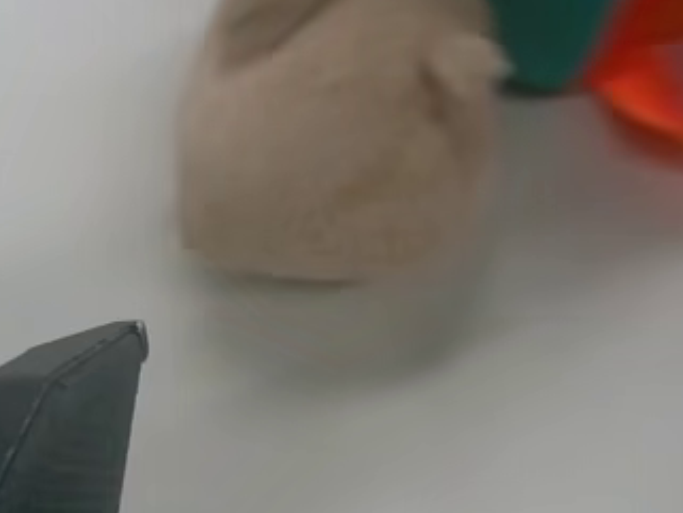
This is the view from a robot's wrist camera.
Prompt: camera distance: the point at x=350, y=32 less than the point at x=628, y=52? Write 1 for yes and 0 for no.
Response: 1

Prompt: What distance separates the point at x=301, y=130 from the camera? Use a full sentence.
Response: The camera's distance to the point at x=301, y=130 comes out to 18.1 centimeters.

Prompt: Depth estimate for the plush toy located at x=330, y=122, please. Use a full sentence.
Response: The plush toy located at x=330, y=122 lies at roughly 18.0 centimeters from the camera.

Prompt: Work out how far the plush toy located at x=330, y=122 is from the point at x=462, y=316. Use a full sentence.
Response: The plush toy located at x=330, y=122 and the point at x=462, y=316 are 5.8 centimeters apart.

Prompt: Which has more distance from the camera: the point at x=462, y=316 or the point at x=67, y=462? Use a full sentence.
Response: Of the point at x=67, y=462 and the point at x=462, y=316, the more remote from the camera is the point at x=462, y=316.

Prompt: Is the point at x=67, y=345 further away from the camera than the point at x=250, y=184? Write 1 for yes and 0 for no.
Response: 0

